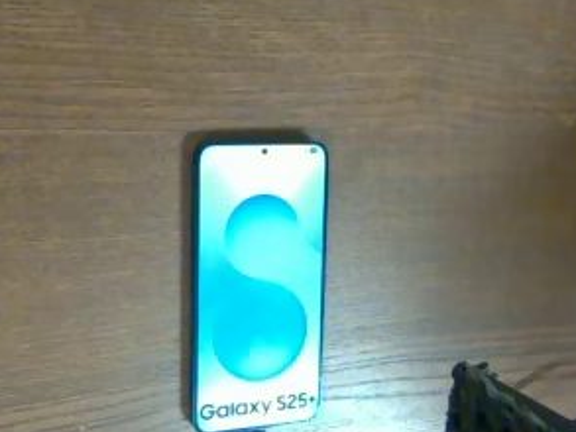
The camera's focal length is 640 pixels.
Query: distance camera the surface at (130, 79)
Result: Approximately 30.9 centimeters
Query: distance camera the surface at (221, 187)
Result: Approximately 33.1 centimeters
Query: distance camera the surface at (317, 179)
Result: Approximately 35.5 centimeters
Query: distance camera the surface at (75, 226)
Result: Approximately 30.7 centimeters
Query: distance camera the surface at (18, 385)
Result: Approximately 30.5 centimeters
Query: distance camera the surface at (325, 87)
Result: Approximately 36.2 centimeters
